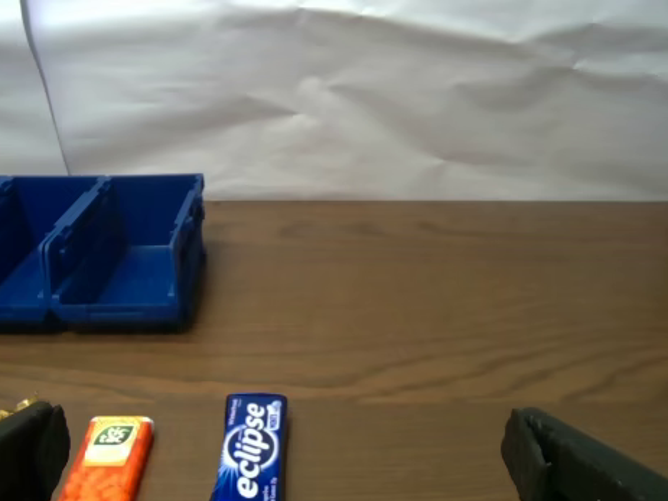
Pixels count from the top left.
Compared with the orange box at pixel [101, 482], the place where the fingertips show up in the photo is higher.
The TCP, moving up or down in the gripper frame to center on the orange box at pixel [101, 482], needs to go 5.9 inches down.
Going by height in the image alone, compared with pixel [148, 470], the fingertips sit higher.
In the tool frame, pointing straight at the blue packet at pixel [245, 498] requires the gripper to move down.
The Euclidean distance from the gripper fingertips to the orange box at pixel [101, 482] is 8.1 inches.
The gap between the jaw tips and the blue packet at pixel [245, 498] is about 6.6 inches.
